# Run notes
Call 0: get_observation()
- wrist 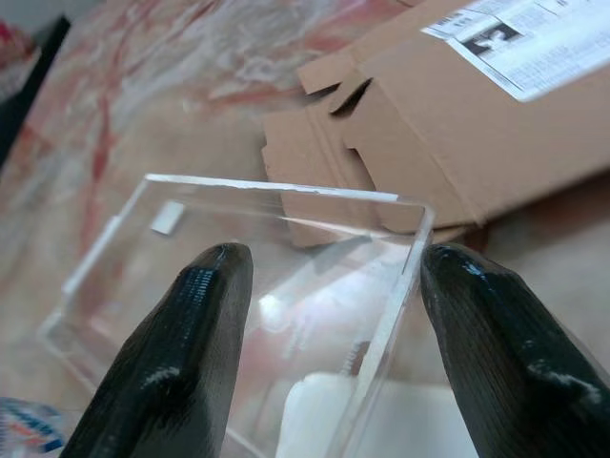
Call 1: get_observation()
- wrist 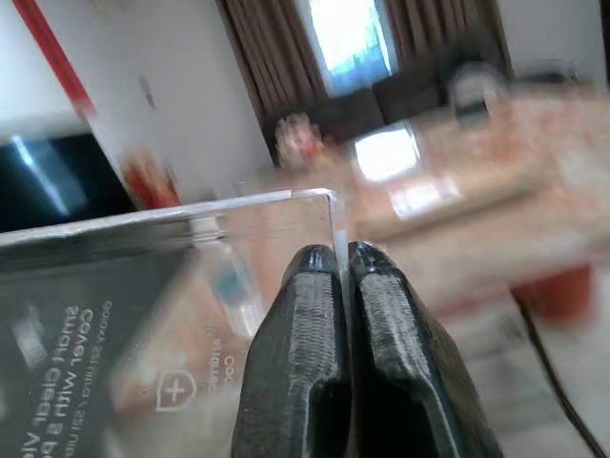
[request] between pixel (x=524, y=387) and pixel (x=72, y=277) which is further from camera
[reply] Pixel (x=524, y=387).
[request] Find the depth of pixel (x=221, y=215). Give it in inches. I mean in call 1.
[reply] ~4.5 inches.
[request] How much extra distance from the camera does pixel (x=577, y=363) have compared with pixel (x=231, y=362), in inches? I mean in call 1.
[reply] ~30.9 inches.
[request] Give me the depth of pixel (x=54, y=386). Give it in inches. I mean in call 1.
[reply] ~4.3 inches.
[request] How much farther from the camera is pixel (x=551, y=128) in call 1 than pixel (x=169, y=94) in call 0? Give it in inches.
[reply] 20.3 inches.
